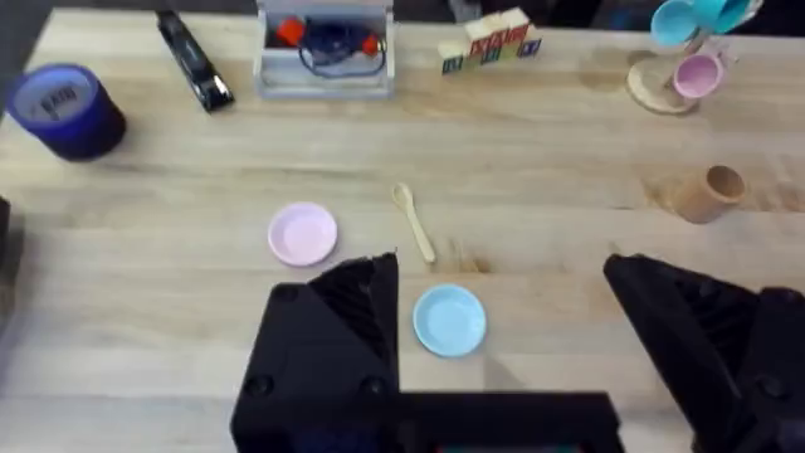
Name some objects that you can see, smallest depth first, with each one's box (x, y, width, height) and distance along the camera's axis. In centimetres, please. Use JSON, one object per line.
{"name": "light blue plate", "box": [413, 284, 74, 73], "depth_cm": 50.5}
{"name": "blue candle jar", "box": [8, 64, 118, 97], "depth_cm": 52.8}
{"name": "wooden cup", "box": [672, 165, 75, 59], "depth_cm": 52.9}
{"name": "pink plate", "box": [268, 203, 69, 64], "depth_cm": 54.0}
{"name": "wooden spoon", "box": [392, 182, 43, 81], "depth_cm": 57.2}
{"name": "black stapler", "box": [157, 11, 77, 102], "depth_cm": 58.5}
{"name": "pink cup", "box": [673, 53, 51, 46], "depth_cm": 59.8}
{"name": "dark blue cable", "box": [298, 21, 88, 58], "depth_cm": 61.2}
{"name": "wooden letter block", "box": [464, 19, 29, 36], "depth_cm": 61.6}
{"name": "wooden letter block", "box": [482, 14, 26, 34], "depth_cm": 62.7}
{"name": "wooden letter block", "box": [499, 8, 32, 36], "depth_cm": 63.0}
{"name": "wooden letter block", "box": [438, 42, 30, 32], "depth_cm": 63.9}
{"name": "wooden letter block", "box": [480, 47, 22, 17], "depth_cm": 66.0}
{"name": "wooden letter block", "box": [518, 26, 24, 32], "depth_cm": 66.5}

